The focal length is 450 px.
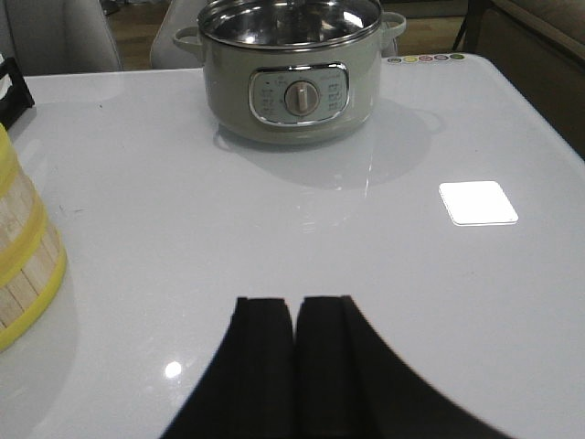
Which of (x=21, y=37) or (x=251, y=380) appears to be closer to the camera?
(x=251, y=380)

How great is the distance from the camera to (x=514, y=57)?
4.491 ft

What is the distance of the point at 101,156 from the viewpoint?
60.4 centimetres

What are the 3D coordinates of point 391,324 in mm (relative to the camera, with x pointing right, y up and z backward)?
(86, -97, -380)

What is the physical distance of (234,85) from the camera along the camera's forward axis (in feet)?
1.779

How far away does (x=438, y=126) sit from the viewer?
0.631 m

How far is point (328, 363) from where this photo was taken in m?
0.094

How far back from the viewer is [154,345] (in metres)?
0.379

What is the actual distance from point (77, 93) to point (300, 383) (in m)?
0.780

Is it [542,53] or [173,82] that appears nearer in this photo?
[173,82]

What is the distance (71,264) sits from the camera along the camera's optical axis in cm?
45.4

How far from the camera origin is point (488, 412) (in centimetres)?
32.5

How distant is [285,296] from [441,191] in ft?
0.761

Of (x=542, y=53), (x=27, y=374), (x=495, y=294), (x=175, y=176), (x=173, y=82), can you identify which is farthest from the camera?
(x=542, y=53)

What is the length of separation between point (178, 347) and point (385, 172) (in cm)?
31.6

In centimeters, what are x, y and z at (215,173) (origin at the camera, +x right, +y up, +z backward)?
(-9.3, 4.5, -56.6)

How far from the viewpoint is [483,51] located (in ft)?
5.069

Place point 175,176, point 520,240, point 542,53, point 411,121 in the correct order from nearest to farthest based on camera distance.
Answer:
point 520,240 < point 175,176 < point 411,121 < point 542,53

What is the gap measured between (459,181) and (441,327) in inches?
8.53

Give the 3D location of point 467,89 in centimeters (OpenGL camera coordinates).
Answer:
(27.9, 18.8, -71.1)

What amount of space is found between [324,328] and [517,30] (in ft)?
4.961

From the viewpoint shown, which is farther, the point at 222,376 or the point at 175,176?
the point at 175,176

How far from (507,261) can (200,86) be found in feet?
1.780
